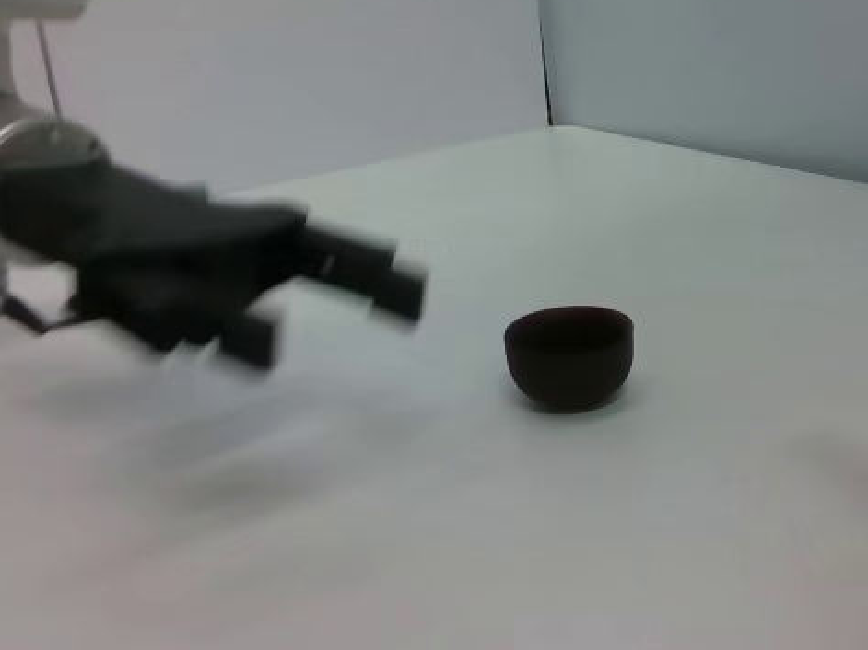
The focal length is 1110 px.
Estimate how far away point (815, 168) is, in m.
0.75
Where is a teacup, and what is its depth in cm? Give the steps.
Position in the image: (570, 356)
Opposite edges: (507, 359), (633, 359)
Span in the image = 633 - 507 = 126 px
Real span ≈ 4.9 cm
Distance from the camera = focal length * real span / span in the image = 1110 * 4.9 / 126 = 43.2 cm
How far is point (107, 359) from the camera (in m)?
0.53
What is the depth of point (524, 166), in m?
0.85
